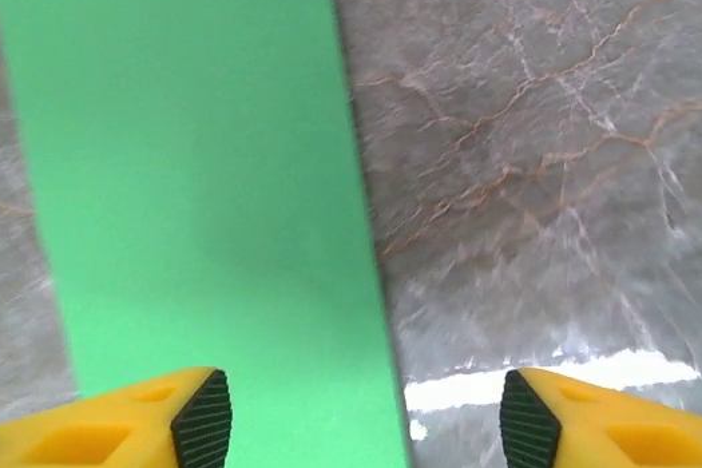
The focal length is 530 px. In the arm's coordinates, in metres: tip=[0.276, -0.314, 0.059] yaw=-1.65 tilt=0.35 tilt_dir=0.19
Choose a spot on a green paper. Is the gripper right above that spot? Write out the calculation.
Green paper: at (166, 15)
Spot straight below the gripper: (382, 306)
Offset right in the image ≈ -0.056 m
Offset up in the image ≈ 0.077 m
Image right, in the arm's axes = (cos(yaw), sin(yaw)) = (cos(-1.65), sin(-1.65)) = (-0.079, -0.997)
Image up, in the arm's axes = (-sin(yaw), cos(yaw)) = (0.997, -0.079)
Move = offset right × image right + offset up × image up = -0.056 × (-0.079, -0.997) + 0.077 × (0.997, -0.079) = (0.081, 0.050) m
Target = tip + move = (0.276, -0.314) + (0.081, 0.050) = (0.357, -0.264) m
Length of the move = √(0.081² + 0.050²) = 0.095 m
Lined up (within 0.02 m)? 0.095 ≥ 0.02, so no
